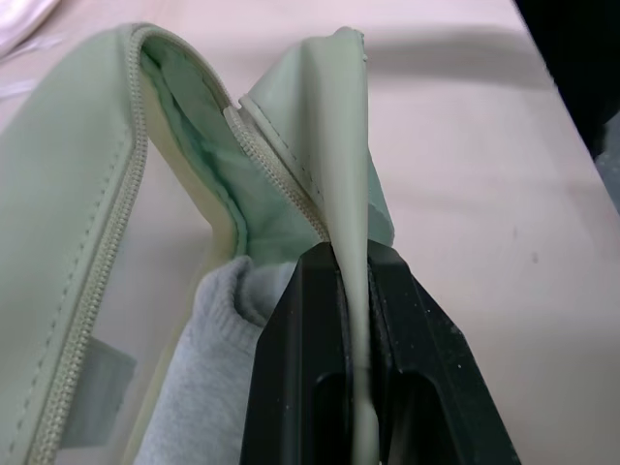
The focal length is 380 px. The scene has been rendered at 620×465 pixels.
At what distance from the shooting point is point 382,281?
0.067 meters

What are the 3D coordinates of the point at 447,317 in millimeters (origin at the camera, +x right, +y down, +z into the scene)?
(23, 14, 64)

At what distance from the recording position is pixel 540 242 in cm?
23.2

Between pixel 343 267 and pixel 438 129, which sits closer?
pixel 343 267

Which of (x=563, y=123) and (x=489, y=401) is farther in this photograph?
(x=563, y=123)

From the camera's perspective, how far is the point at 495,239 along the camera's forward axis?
0.770 ft

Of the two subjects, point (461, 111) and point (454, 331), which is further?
point (461, 111)

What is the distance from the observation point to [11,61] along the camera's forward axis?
1.261 feet

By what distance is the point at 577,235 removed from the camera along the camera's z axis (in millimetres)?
234

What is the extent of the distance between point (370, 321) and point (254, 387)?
0.074ft

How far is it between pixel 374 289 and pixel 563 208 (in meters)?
0.236

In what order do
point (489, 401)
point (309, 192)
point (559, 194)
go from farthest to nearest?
point (559, 194) > point (309, 192) > point (489, 401)

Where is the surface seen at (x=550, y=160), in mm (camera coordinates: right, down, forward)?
(171, -54, 270)

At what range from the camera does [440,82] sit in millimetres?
322

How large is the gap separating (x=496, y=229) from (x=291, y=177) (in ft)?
0.624

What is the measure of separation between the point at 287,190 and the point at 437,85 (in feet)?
0.911

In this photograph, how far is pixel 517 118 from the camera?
295mm

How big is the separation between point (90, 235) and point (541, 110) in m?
0.331

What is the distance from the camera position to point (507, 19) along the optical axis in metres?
0.371

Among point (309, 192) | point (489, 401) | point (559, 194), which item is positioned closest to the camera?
point (489, 401)

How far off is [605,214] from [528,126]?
88 millimetres

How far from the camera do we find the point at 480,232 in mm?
238

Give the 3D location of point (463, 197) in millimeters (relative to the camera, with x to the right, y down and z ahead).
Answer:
(102, -25, 255)
